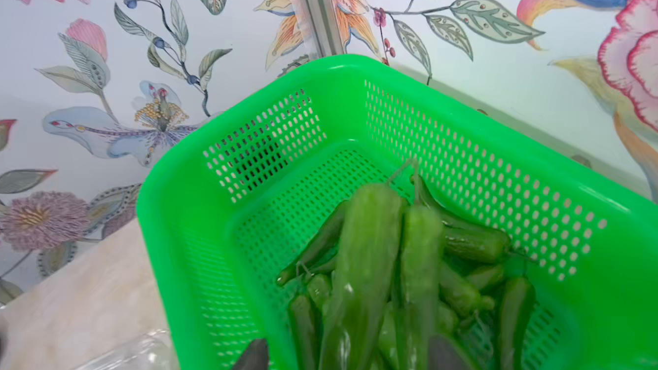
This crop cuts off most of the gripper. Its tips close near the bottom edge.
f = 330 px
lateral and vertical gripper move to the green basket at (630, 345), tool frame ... 168 mm to the right, then 86 mm down
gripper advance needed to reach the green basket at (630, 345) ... 73 mm
